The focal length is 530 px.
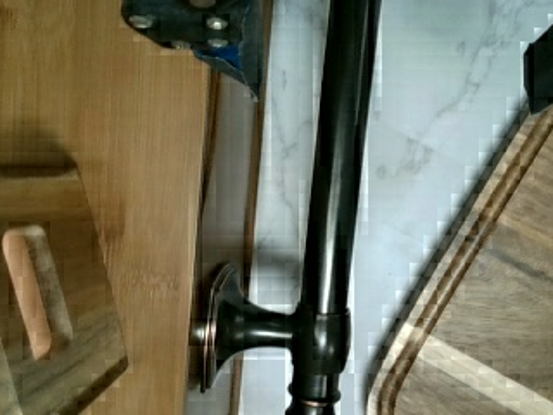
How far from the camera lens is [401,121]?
301 millimetres

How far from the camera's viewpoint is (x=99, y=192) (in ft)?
0.64

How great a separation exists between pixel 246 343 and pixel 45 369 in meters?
0.10

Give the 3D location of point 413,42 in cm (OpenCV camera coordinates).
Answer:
(7.7, -9.2, 29.5)

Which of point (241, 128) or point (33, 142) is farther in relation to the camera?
point (241, 128)

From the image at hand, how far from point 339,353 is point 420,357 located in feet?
0.28

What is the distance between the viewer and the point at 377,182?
306 millimetres

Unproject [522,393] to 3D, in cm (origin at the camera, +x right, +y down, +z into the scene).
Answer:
(13.6, 10.2, 29.3)

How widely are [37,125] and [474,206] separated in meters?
0.21

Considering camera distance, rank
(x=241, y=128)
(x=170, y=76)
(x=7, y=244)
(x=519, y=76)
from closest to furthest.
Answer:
(x=7, y=244) → (x=170, y=76) → (x=241, y=128) → (x=519, y=76)

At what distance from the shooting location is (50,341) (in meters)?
0.16

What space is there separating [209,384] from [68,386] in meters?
0.08

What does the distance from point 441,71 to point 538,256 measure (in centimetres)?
11.3

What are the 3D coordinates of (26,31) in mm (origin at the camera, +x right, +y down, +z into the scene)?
(-90, -63, 193)

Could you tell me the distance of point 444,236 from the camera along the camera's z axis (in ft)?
0.99

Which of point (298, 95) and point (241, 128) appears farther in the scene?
point (298, 95)

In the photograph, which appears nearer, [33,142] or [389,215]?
[33,142]

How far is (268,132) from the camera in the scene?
0.31 metres

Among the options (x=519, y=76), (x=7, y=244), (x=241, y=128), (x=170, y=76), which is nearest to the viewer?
(x=7, y=244)

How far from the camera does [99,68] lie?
19.0 centimetres

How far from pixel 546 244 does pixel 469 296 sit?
4.9 cm

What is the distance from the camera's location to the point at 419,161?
0.30m

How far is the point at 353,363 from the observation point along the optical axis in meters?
0.32
